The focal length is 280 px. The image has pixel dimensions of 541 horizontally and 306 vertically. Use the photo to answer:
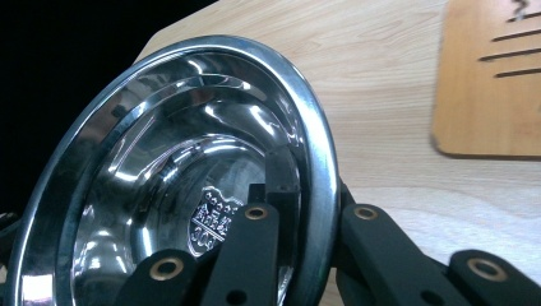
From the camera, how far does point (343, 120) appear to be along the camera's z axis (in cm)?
20.6

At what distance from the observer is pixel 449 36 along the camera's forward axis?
191 millimetres

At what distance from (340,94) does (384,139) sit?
59 millimetres

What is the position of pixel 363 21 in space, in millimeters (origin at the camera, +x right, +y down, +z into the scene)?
(86, -122, 255)

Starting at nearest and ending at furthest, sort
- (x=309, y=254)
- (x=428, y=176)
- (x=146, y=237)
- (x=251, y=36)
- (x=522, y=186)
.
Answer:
(x=309, y=254)
(x=522, y=186)
(x=428, y=176)
(x=146, y=237)
(x=251, y=36)

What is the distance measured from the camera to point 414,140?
0.553 ft

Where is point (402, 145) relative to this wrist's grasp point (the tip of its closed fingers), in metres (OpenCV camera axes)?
(0.073, -0.011, 0.058)

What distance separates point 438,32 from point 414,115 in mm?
75

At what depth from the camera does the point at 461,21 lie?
0.632ft

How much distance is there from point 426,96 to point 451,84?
15 mm

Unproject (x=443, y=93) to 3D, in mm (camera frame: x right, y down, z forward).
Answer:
(108, -37, 171)

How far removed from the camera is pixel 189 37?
0.49 metres

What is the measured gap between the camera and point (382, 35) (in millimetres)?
231

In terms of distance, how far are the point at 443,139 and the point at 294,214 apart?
12.3cm

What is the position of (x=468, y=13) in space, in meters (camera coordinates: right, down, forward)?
(0.139, -0.098, 0.193)

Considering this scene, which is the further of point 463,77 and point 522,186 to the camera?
point 463,77

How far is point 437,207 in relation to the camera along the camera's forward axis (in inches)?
5.64

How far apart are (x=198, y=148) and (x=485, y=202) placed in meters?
0.16

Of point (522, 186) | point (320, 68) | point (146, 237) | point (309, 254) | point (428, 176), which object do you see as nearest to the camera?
point (309, 254)

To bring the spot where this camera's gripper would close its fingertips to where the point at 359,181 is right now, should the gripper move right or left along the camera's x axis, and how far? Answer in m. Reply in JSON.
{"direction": "right", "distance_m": 0.047}

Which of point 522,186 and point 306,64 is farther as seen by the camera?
point 306,64

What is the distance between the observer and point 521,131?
0.14m

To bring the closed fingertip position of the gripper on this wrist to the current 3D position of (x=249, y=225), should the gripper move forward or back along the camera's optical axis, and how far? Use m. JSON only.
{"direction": "back", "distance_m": 0.045}

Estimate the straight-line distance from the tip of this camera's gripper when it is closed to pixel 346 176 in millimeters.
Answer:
80

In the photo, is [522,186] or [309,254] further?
[522,186]

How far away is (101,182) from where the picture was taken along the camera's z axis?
178 millimetres

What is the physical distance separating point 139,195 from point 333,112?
0.497 ft
